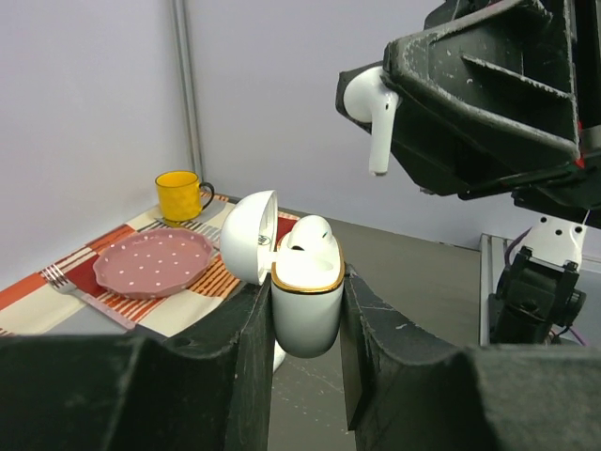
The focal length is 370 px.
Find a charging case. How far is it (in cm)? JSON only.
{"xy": [305, 267], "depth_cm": 11.1}
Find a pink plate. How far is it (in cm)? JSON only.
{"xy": [155, 263], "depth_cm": 64.4}
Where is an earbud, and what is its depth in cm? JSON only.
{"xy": [370, 102], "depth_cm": 10.4}
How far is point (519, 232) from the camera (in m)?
0.751
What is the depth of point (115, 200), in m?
0.781
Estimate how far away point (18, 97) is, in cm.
57.0
